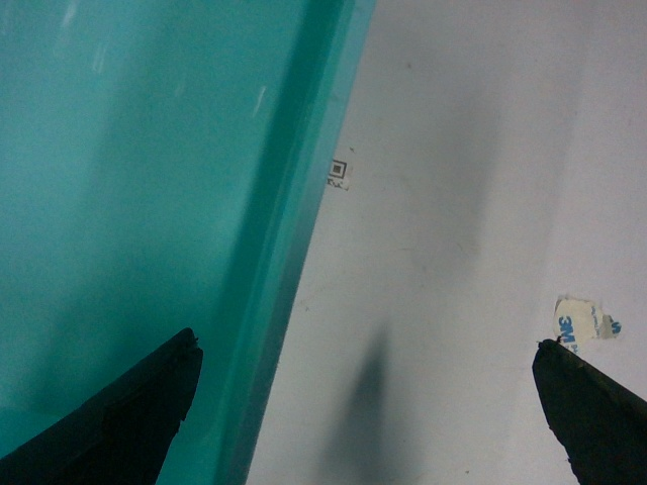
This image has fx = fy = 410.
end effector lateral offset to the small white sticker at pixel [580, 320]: Right: 10.7cm
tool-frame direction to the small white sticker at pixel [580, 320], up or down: Down
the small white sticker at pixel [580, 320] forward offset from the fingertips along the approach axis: 7.3cm
